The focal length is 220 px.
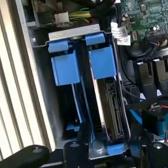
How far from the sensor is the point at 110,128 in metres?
0.210

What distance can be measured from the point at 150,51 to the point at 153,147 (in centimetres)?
22.8

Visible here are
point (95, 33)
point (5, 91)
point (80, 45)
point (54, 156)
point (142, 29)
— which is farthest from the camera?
point (5, 91)

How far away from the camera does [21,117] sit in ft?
1.229

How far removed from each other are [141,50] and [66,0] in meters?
0.134

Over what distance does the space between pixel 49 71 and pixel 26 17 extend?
0.059 metres

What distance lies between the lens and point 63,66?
192mm

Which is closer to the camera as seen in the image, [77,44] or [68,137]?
[77,44]

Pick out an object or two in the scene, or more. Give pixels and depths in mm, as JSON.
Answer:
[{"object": "disk", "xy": [110, 100], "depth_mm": 204}]

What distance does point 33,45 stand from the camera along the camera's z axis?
0.177 meters

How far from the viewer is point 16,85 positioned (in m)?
0.363

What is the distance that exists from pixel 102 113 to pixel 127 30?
0.161 metres

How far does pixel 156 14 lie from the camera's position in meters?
0.312

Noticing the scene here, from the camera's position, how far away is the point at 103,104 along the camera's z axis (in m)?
0.205

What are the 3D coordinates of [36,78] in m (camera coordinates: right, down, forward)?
(-0.038, -0.004, 0.180)

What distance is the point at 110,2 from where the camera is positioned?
9.54 inches

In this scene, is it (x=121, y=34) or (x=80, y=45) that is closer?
(x=80, y=45)

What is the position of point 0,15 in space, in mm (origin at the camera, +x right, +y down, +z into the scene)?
(-128, -106, 335)
